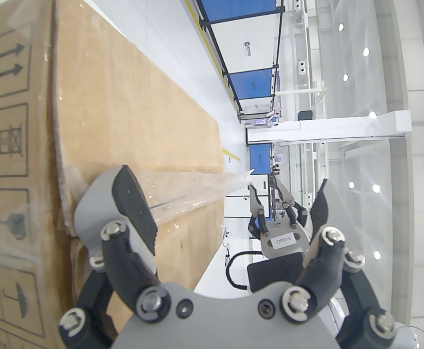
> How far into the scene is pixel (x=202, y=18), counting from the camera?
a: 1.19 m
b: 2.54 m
b
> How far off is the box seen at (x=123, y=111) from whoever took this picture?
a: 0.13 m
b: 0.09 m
a
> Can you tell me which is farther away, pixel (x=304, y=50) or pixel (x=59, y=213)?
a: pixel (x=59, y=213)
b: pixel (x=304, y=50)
b
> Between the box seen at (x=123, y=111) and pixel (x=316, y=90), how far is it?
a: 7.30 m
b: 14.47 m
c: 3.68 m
a
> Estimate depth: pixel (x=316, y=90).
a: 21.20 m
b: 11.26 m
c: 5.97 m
c
